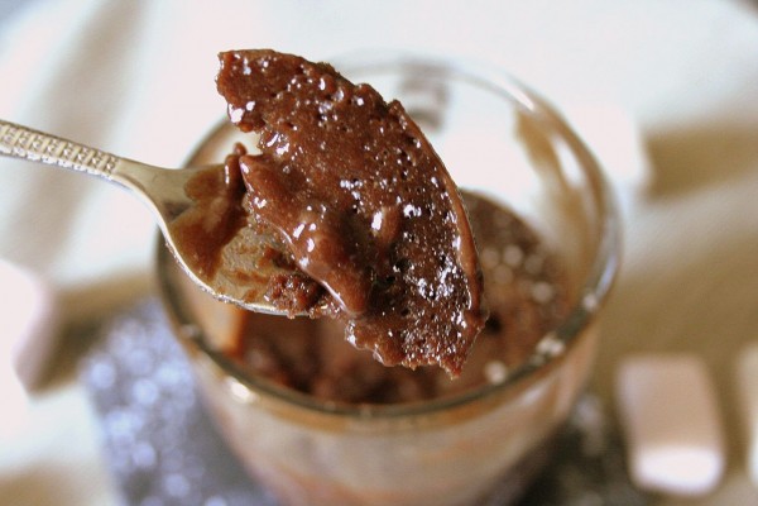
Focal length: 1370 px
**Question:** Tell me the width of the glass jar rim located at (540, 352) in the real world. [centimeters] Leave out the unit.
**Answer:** 7.5

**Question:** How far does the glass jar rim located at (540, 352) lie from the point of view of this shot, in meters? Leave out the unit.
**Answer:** 0.233

